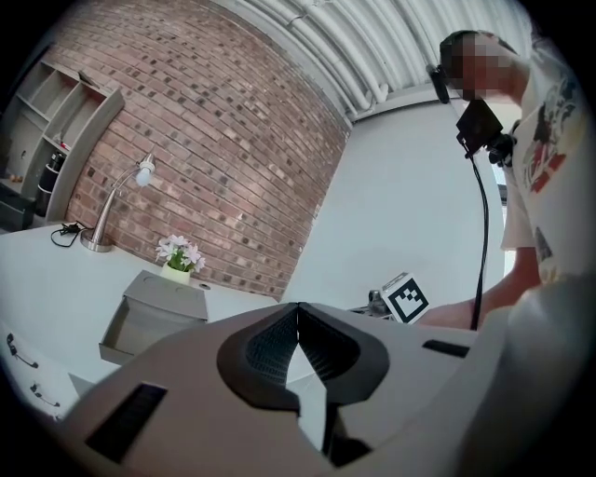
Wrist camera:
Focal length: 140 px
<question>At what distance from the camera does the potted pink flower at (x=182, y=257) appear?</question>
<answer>44 centimetres</answer>
